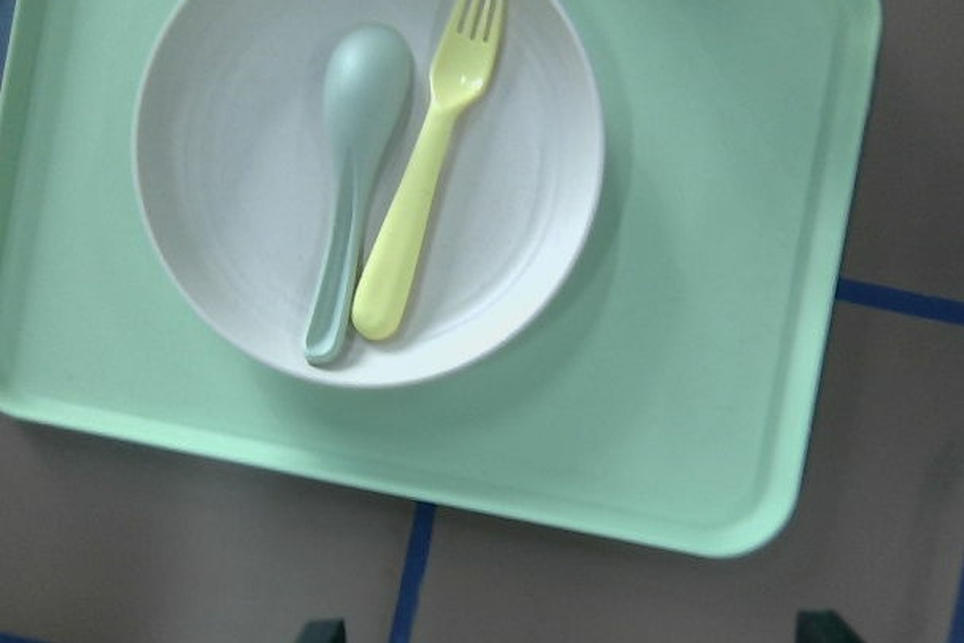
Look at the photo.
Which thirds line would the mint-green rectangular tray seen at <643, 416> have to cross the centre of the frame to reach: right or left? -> left
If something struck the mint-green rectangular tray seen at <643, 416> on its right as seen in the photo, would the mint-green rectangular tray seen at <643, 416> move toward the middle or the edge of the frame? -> the middle
